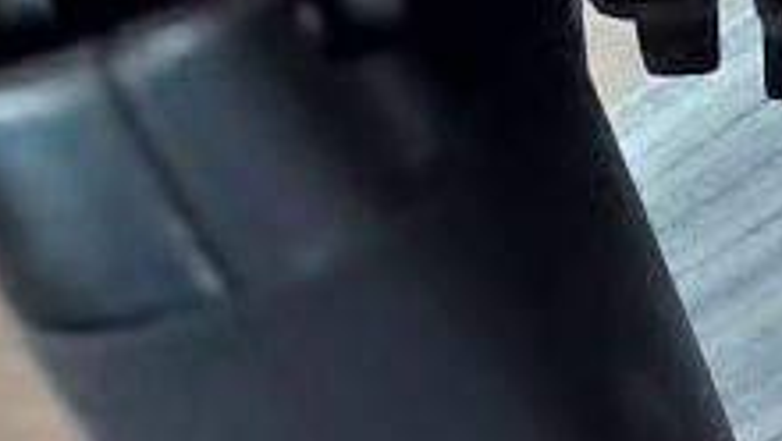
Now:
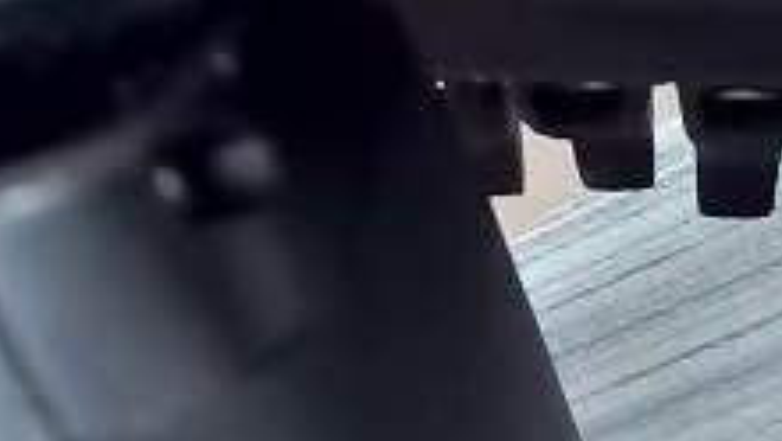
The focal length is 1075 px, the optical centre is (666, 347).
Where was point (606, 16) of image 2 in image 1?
on the gripper
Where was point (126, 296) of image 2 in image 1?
moved
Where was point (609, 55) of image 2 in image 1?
on the gripper
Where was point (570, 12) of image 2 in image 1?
on the gripper
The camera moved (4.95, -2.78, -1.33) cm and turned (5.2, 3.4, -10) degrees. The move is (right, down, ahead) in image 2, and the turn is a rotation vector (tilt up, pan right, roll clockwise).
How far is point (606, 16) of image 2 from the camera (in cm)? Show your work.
In image 1: it moves with the camera, so can't triangulate
Estimated depth ≈ 6.6 cm
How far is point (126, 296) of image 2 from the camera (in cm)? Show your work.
In image 1: it moved, so can't triangulate
Estimated depth ≈ 4.5 cm
